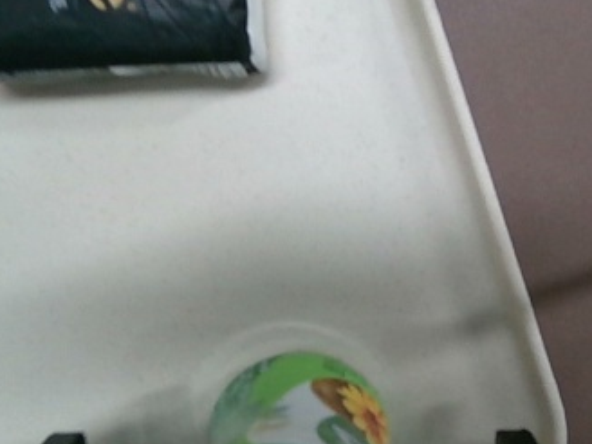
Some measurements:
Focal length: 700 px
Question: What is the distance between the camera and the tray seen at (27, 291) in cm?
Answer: Approx. 20.3 centimetres

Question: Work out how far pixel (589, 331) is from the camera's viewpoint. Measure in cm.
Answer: Approx. 19.1 centimetres

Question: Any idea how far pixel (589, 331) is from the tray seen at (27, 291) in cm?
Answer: Approx. 15.9 centimetres

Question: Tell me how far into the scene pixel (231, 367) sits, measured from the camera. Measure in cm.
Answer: Approx. 20.1 centimetres

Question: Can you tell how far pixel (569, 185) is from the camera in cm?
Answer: Approx. 18.6 centimetres

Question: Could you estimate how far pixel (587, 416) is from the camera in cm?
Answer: Approx. 19.5 centimetres

